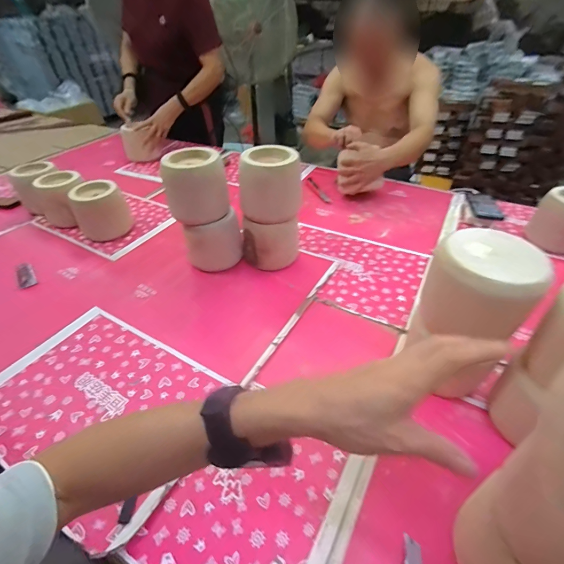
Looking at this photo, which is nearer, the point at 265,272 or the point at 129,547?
the point at 129,547

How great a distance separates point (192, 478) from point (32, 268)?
672mm

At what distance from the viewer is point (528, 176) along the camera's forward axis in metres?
2.113

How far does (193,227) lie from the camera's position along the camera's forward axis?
29.70 inches

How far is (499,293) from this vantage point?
409 millimetres

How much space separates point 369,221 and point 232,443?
864mm

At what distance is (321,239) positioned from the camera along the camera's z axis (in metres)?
0.926

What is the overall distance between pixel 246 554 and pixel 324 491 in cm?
12.3

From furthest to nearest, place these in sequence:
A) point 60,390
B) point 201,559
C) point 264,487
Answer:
point 60,390
point 264,487
point 201,559

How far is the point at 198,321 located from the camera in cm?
74.8

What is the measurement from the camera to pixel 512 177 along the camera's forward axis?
7.054 ft

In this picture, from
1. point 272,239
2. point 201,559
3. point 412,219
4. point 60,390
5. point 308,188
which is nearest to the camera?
point 201,559

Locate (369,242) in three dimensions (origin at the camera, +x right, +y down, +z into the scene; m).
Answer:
(0.242, -0.108, 0.906)

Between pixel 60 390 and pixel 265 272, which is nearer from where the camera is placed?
pixel 60 390

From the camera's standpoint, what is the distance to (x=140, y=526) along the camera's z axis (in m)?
0.424

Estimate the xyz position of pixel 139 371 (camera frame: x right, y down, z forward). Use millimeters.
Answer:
(-264, 166, 607)

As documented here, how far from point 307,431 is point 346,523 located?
28.1 centimetres

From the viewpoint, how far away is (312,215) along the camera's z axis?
3.434ft

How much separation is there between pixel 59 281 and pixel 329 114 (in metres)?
1.240

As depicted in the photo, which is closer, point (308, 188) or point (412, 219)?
point (412, 219)

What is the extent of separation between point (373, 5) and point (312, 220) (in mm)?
801

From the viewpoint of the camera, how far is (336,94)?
1421 mm

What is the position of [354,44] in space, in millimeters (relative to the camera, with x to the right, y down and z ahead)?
(273, -897, 1243)
